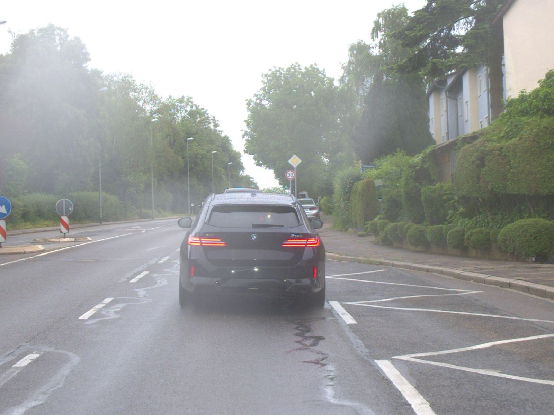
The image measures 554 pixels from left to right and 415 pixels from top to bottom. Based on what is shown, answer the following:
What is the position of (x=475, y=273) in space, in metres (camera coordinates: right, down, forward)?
(3.58, 1.17, 21.42)

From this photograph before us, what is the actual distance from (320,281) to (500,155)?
38.6 feet

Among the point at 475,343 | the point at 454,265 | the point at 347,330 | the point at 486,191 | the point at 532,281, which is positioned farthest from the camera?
the point at 486,191

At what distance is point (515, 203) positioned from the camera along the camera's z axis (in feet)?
84.0

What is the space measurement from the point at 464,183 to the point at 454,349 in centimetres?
1502

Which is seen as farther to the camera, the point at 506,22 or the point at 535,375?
the point at 506,22

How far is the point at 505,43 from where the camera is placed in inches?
1624

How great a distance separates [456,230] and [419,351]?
15729 millimetres

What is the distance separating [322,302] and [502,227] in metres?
12.4

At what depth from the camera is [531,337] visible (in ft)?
41.2

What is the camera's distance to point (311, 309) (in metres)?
14.3

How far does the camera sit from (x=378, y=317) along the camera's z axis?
14365 millimetres

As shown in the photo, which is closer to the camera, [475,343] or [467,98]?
[475,343]

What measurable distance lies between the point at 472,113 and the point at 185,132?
6552cm

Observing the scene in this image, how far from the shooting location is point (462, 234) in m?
26.3

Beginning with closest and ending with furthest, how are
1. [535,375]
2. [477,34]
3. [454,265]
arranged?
1. [535,375]
2. [454,265]
3. [477,34]

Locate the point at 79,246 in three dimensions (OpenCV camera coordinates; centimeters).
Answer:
(-564, 112, 3378)

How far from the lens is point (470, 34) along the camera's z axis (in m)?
44.9

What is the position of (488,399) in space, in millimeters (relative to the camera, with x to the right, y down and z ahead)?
(1572, 1418, 8858)

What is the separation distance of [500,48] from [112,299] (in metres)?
27.4

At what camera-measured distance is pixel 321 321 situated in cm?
1414

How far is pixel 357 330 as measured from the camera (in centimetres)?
1323

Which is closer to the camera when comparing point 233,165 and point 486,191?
point 233,165
